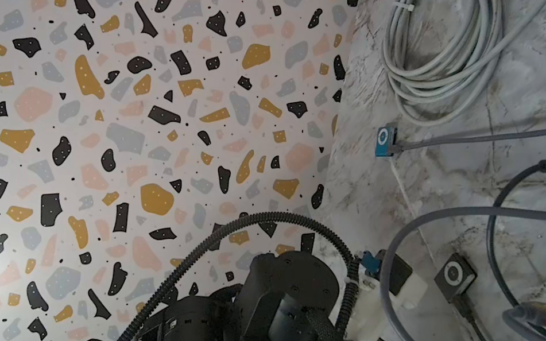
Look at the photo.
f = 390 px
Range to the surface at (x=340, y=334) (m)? 0.306 metres
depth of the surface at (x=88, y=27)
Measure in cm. 65.8 centimetres
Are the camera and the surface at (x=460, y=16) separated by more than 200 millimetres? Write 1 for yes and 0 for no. 1
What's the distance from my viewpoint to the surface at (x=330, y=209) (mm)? 694 millimetres
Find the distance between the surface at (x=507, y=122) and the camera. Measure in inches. 15.4 inches
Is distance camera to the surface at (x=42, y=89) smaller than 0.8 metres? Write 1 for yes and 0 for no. 1
